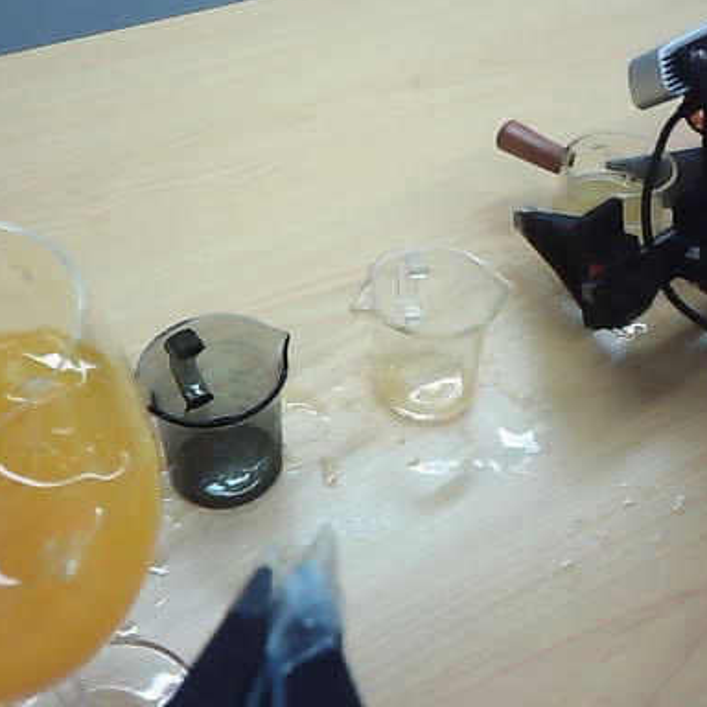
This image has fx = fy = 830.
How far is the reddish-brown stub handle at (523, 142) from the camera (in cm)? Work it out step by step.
Actual size ≈ 4.4 cm
Endpoints: (499, 130), (565, 163)
Apparent size = √((565 − 499)² + (163 − 130)²) = 74 px
Depth = focal length × actual size ÷ apparent size = 830 × 4.4 ÷ 74 = 49.4 cm
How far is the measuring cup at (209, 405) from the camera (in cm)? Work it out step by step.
Actual size ≈ 7.9 cm
Endpoints: (203, 505), (215, 313)
Apparent size = √((215 − 203)² + (505 − 313)²) = 192 px
Depth = focal length × actual size ÷ apparent size = 830 × 7.9 ÷ 192 = 34.2 cm
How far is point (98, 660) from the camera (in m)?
0.301
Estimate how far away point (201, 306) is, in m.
0.439
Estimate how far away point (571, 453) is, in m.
0.372
